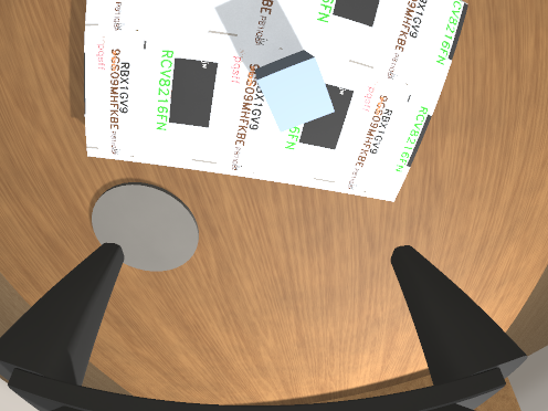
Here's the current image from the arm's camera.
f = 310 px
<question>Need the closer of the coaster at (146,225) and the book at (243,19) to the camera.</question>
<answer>Closer: the book</answer>
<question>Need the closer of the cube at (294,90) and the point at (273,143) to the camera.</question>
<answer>Closer: the cube at (294,90)</answer>
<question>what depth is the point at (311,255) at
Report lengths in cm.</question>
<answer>27.9 cm.</answer>
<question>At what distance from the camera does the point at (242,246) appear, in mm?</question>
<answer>It's 267 mm away.</answer>
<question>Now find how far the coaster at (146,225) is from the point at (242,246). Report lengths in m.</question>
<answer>I get 0.084 m.</answer>
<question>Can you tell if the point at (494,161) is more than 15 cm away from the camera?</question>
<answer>yes</answer>
